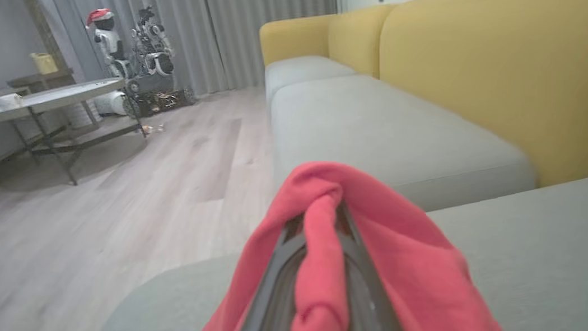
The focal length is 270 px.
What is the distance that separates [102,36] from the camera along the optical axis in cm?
284.9

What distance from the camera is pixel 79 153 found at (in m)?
1.860

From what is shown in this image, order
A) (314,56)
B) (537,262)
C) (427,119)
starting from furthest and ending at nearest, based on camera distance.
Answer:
(314,56) > (427,119) > (537,262)

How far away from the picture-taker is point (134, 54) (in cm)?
298.3

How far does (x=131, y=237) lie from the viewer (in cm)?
107.7

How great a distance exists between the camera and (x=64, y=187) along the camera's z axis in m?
1.592

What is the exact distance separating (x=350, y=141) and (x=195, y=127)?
186.3cm

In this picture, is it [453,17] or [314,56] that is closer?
[453,17]

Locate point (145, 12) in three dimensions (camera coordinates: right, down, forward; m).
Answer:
(-1.465, -1.518, 2.857)

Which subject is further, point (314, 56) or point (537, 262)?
point (314, 56)

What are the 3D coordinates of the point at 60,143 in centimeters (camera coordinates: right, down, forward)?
(-183.8, -17.1, 226.4)

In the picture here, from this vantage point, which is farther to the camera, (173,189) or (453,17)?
(173,189)

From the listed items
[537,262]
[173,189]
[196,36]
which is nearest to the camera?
[537,262]

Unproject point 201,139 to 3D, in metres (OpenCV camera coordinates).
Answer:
(-0.638, -0.177, 1.970)

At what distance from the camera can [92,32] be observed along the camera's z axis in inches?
115.09

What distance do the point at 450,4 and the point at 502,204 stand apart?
31.43 inches

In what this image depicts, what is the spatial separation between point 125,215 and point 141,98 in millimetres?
1960

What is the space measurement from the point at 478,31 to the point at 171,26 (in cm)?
328.1

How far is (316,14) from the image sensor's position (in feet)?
10.657

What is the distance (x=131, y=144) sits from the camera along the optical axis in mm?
2113

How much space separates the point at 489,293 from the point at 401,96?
0.867 metres

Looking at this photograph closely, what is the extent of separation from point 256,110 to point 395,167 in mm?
2065

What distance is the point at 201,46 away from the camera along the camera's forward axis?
3273 millimetres
